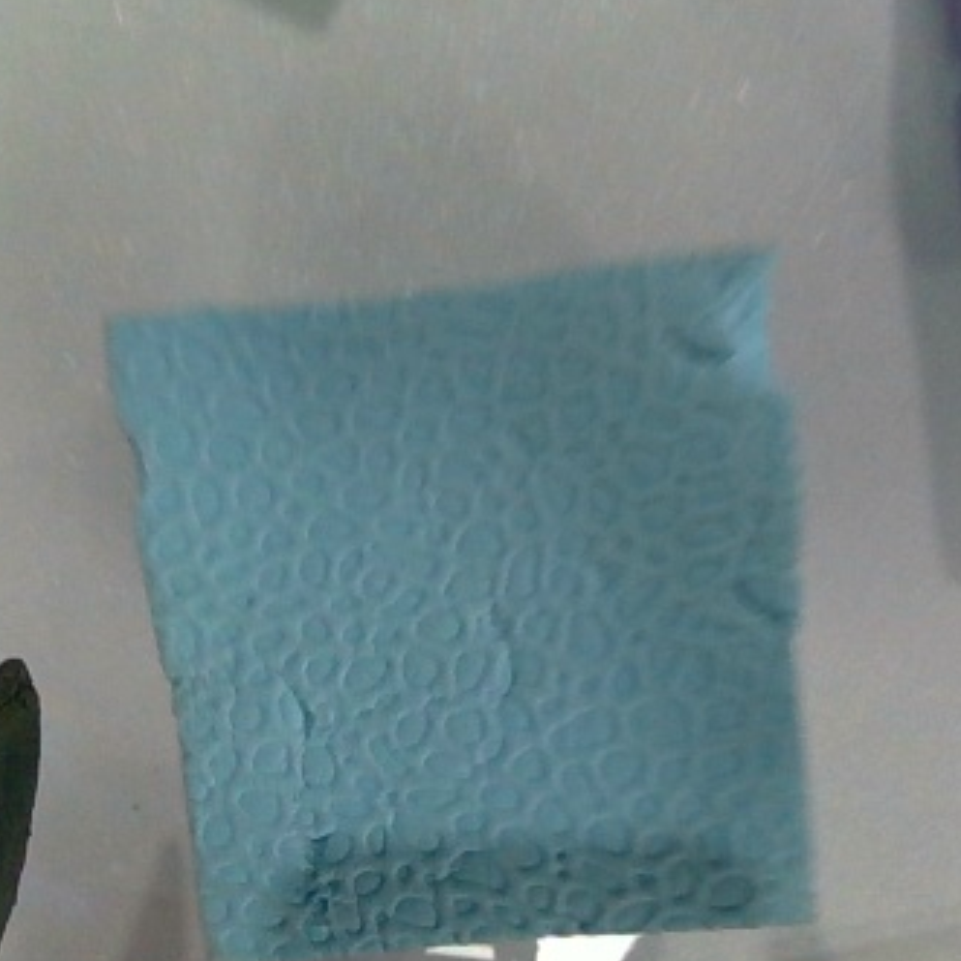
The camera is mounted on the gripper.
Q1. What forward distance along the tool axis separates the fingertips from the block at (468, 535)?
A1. 15 mm

